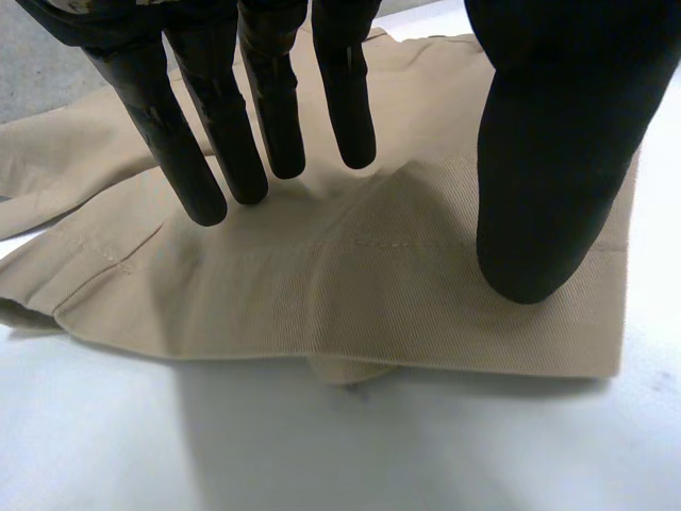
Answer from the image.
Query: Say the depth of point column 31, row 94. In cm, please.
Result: Close to 59 cm.
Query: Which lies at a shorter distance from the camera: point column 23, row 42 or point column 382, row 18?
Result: The closer one is point column 23, row 42.
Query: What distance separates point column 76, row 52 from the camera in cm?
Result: The camera is 59 cm from point column 76, row 52.
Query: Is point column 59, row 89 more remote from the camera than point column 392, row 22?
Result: No
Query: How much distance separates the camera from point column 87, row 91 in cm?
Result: Approximately 62 cm.
